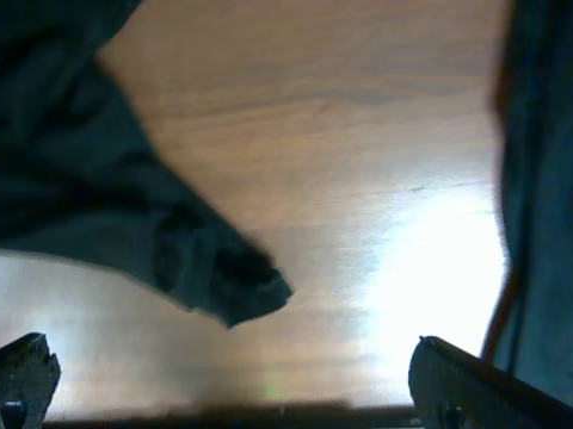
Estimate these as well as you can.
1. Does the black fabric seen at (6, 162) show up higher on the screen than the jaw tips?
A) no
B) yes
B)
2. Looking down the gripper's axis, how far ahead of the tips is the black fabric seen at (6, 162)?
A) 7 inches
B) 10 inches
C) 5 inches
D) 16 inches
B)
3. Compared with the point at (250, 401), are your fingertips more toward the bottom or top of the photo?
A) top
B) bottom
A)
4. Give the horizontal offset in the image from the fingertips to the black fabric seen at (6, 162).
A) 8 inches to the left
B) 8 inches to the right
A)
